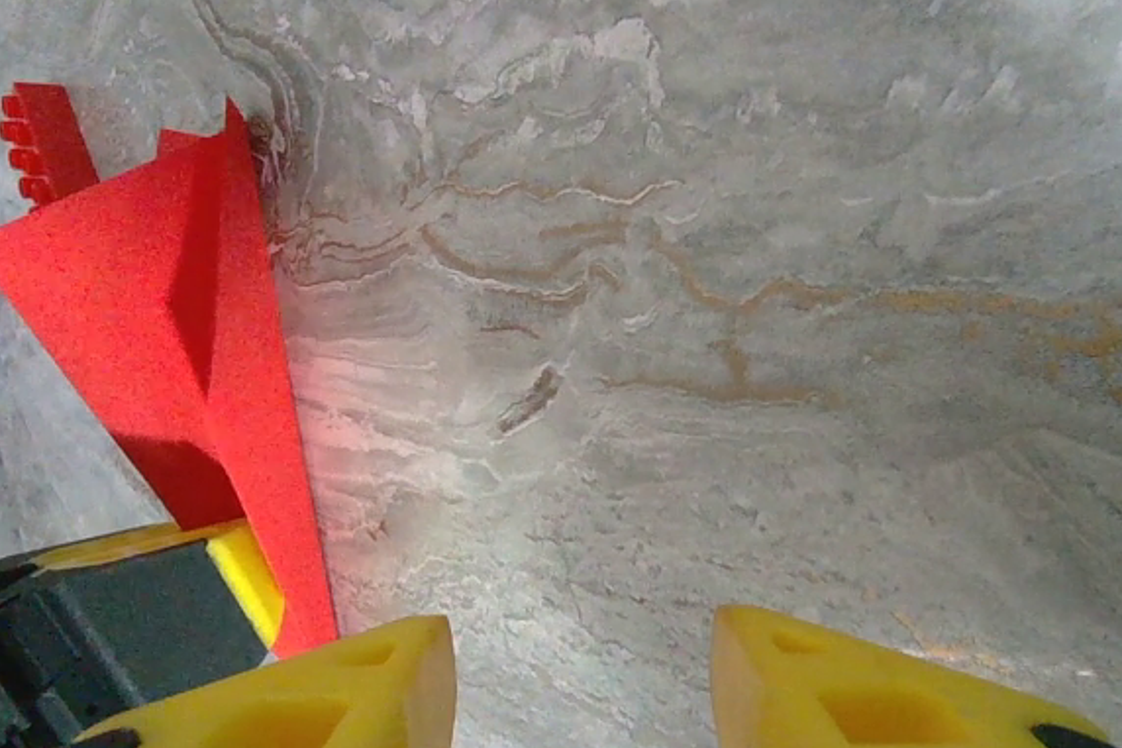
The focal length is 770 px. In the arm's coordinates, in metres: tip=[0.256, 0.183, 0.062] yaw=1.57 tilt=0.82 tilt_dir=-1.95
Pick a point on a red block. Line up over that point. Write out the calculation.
Red block: pixel (51, 156)
Where the gripper would land: (787, 533)
Offset right in the picture ≈ -0.336 m
Offset up in the picture ≈ 0.088 m
Picture right, in the arm's axes = (cos(yaw), sin(yaw)) = (cos(1.57), sin(1.57)) = (0.001, 1.000)
Picture up, in the arm's axes = (-sin(yaw), cos(yaw)) = (-1.000, 0.001)
Move = offset right × picture right + offset up × picture up = -0.336 × (0.001, 1.000) + 0.088 × (-1.000, 0.001) = (-0.088, -0.336) m
New position = tip + move = (0.256, 0.183) + (-0.088, -0.336) = (0.168, -0.153) m
Distance to move = √((-0.088)² + (-0.336)²) = 0.347 m
Lined up before the move (within 0.02 m)? 0.347 ≥ 0.02, so no
